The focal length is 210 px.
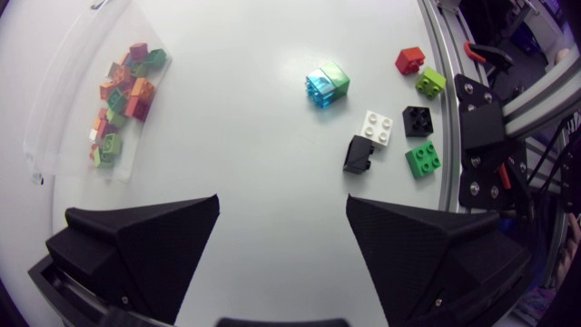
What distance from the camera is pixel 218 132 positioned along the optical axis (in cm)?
25.0

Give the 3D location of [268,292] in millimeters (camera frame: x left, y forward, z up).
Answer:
(16, 194, -165)

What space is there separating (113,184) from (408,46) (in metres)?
0.526

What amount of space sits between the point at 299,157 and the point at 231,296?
19.1 cm

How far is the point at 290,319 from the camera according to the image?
0.594ft

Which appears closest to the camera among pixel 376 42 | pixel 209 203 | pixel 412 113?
pixel 209 203

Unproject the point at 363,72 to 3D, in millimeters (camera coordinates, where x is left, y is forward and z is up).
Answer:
(-106, 240, 99)

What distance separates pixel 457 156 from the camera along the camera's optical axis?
6.46 inches

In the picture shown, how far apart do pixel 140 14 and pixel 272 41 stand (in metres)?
0.206

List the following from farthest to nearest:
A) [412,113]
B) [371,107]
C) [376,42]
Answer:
[376,42], [371,107], [412,113]

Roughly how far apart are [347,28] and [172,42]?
31.1cm

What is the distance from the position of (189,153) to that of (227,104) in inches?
3.25

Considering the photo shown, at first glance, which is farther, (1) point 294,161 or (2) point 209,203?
(1) point 294,161

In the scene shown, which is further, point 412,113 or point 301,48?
point 301,48

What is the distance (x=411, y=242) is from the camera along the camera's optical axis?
52 millimetres

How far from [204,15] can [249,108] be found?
24.3 centimetres

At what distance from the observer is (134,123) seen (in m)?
0.255

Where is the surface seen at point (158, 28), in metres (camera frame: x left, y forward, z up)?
(0.275, 0.341, 0.266)

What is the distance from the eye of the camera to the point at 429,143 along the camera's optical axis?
187 mm

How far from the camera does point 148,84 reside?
0.263 m

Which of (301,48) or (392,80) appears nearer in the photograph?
(392,80)

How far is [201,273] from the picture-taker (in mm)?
210

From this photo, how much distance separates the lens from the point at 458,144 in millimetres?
165
